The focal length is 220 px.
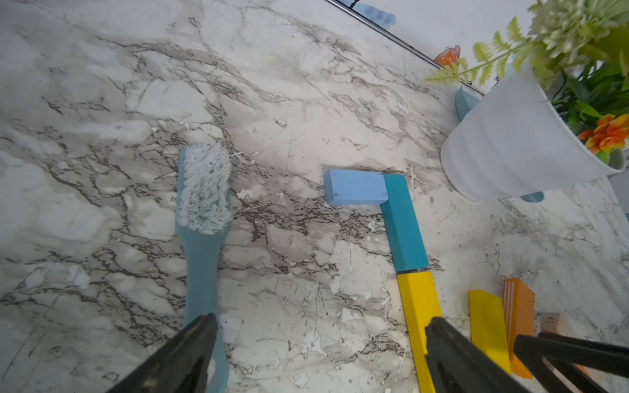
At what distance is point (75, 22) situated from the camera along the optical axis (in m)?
0.177

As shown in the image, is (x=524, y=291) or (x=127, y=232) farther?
(x=524, y=291)

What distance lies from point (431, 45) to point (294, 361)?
48.8cm

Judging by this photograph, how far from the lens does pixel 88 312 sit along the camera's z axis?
0.410ft

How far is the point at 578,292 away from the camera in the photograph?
307 mm

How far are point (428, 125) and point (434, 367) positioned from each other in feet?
0.967

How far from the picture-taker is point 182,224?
0.147 metres

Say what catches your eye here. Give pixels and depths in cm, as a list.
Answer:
- slim pale-teal brush (204, 191): 15.5 cm

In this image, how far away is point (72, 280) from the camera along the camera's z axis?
0.127 m

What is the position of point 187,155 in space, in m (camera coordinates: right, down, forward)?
(-0.097, -0.031, 0.164)

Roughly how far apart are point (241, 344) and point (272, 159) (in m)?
0.136

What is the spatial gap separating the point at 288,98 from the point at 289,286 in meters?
0.175

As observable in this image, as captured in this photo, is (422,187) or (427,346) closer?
(427,346)

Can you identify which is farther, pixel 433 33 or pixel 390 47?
pixel 433 33

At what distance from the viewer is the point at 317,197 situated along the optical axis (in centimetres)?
20.5

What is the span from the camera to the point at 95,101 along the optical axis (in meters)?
0.163

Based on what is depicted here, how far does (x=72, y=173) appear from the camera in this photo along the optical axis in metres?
0.143

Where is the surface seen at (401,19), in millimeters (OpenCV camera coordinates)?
(139, -281, 368)
